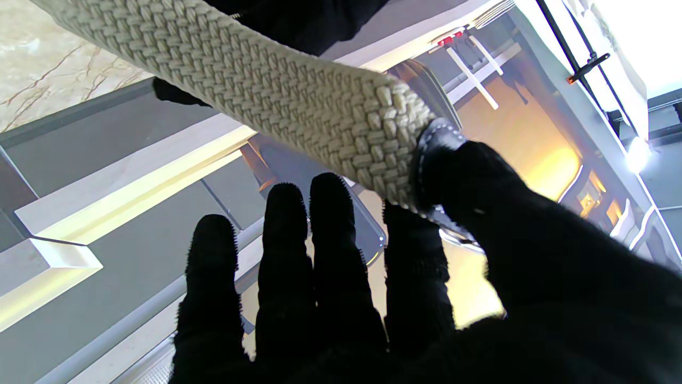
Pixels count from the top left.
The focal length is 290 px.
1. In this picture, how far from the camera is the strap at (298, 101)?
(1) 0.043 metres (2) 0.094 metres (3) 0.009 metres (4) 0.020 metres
(2)
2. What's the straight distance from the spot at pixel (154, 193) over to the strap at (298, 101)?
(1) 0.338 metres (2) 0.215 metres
(1)
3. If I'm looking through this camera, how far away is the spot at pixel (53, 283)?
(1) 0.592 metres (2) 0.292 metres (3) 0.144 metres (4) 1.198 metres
(2)
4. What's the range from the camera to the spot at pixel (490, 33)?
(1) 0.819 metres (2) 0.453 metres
(1)
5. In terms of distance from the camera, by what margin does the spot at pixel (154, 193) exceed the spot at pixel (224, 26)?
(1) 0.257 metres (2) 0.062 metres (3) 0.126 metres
(1)
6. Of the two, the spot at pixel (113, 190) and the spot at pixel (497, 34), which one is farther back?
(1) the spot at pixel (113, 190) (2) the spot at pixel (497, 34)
(2)
